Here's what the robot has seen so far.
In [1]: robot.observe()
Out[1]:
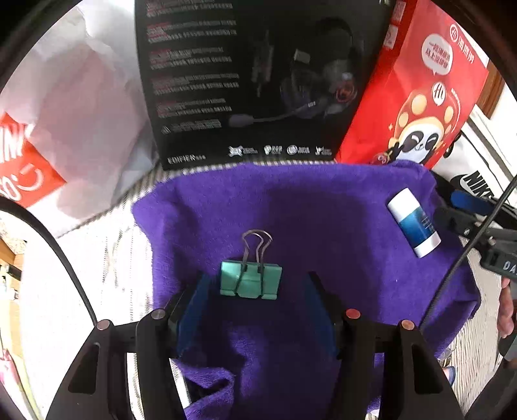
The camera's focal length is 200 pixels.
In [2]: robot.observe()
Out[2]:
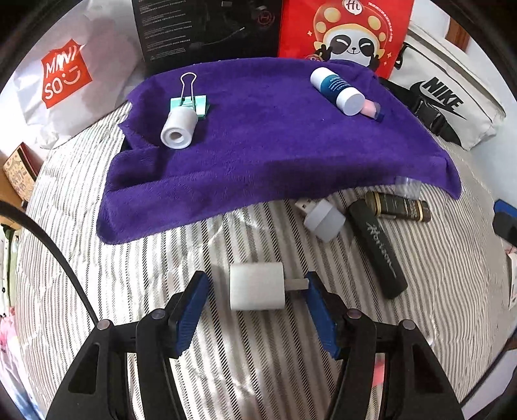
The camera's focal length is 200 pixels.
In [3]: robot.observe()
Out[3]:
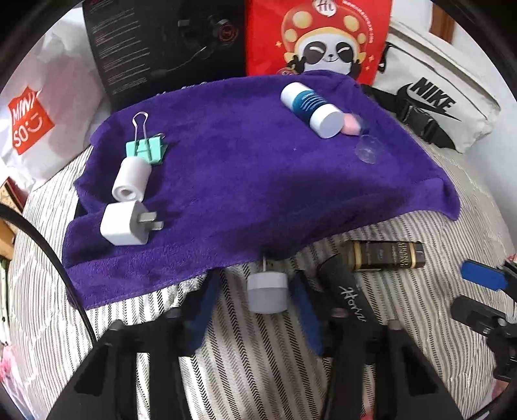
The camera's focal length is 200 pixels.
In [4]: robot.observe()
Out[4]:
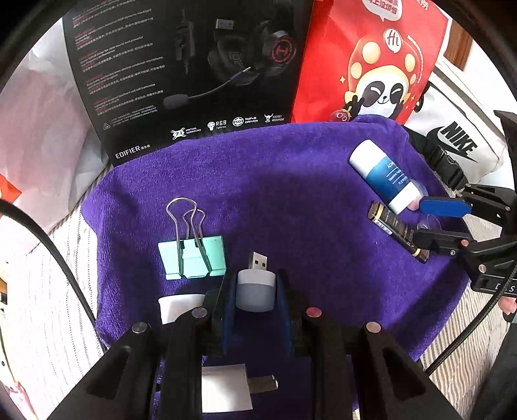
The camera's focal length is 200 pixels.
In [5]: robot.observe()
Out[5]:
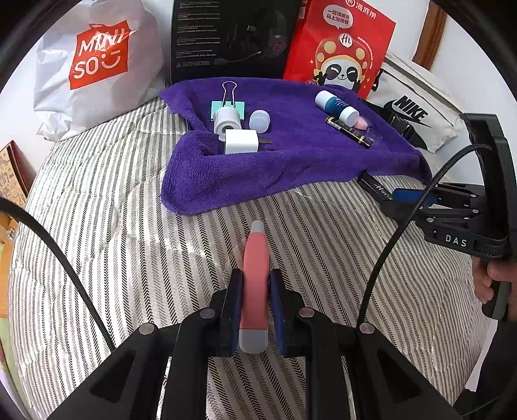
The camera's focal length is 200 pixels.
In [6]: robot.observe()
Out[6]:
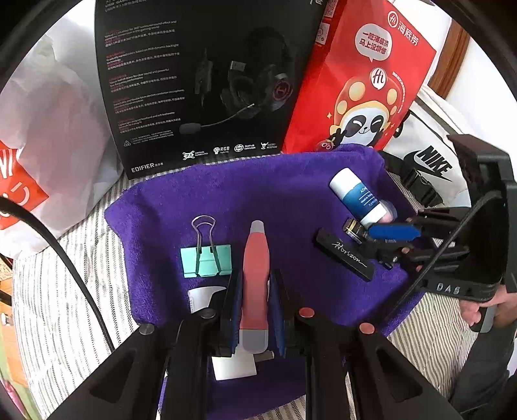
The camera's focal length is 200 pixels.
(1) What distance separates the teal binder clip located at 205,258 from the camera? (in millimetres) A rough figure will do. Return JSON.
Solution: {"answer_mm": 155}
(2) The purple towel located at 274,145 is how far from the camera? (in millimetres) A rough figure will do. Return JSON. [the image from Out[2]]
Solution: {"answer_mm": 166}
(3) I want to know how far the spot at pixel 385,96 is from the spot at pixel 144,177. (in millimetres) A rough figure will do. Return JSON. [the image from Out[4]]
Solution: {"answer_mm": 290}
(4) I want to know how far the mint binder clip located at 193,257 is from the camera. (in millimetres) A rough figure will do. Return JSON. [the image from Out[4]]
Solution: {"answer_mm": 116}
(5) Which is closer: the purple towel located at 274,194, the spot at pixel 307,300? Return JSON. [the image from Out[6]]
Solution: {"answer": "spot at pixel 307,300"}
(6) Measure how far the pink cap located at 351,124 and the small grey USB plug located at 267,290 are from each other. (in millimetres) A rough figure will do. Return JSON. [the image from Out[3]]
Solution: {"answer_mm": 190}
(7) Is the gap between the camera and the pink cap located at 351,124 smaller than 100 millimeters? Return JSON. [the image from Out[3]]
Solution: {"answer": false}
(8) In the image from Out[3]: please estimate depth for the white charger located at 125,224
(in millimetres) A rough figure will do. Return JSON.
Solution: {"answer_mm": 109}
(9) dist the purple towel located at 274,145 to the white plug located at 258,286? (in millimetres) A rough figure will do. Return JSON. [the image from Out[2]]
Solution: {"answer_mm": 123}
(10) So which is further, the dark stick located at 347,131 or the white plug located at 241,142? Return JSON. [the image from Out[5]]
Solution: {"answer": "dark stick"}
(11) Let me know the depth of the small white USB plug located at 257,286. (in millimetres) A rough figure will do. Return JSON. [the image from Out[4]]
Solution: {"answer_mm": 105}
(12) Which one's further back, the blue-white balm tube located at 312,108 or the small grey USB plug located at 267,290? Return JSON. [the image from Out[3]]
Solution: {"answer": "blue-white balm tube"}
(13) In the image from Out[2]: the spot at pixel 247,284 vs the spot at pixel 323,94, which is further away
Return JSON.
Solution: {"answer": "spot at pixel 323,94"}
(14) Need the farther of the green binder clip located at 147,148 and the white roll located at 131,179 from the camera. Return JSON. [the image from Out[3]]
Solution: {"answer": "green binder clip"}
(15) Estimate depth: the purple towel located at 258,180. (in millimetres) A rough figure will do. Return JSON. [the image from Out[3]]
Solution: {"answer_mm": 157}
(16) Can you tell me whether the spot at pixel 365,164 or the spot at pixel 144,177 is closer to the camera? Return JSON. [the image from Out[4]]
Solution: {"answer": "spot at pixel 144,177"}
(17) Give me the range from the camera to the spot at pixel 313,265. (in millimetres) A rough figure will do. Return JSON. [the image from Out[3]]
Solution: {"answer_mm": 128}
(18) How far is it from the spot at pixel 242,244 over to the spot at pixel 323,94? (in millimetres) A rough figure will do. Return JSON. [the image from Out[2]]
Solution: {"answer_mm": 220}
